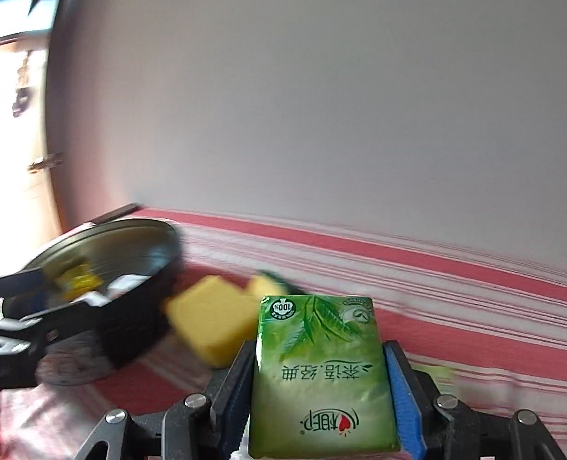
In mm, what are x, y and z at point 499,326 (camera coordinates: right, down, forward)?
(205, 86, 199)

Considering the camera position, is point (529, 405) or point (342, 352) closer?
point (342, 352)

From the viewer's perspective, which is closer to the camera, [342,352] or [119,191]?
[342,352]

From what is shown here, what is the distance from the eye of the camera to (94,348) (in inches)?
6.46

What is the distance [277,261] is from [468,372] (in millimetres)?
248

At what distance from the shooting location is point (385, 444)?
0.058 m

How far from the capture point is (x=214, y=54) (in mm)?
446

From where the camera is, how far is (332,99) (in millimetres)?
393

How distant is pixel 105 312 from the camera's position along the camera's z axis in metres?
0.168

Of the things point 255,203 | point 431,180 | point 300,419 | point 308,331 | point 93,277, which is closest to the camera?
point 300,419

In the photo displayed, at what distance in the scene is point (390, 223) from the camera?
1.378 feet

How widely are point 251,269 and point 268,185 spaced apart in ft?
0.668

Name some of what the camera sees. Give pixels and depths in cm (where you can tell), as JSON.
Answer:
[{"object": "green tissue pack", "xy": [321, 370], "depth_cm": 7.6}, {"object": "wooden door", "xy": [35, 168]}]

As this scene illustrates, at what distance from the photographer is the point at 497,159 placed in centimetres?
30.9

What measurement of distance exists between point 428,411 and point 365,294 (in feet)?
0.741

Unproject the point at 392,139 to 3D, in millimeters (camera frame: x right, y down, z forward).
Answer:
(154, -137, 375)

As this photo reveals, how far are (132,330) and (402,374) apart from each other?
0.655 ft

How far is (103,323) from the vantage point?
16.8cm
